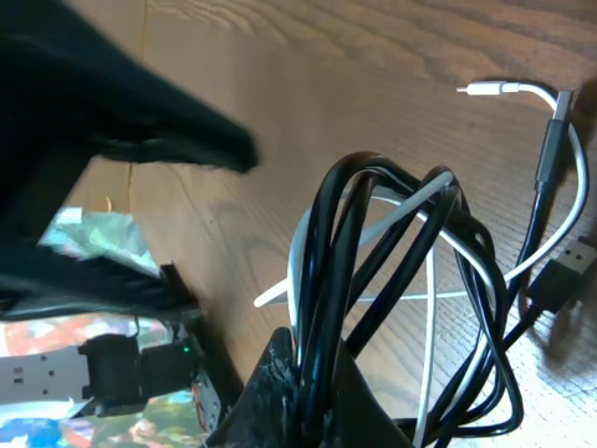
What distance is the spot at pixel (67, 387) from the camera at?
~0.429 m
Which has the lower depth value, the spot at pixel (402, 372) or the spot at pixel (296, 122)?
the spot at pixel (402, 372)
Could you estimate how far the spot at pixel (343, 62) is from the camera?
~0.310 m
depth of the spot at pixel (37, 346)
~1.050 m
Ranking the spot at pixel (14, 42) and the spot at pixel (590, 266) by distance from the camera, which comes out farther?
the spot at pixel (590, 266)
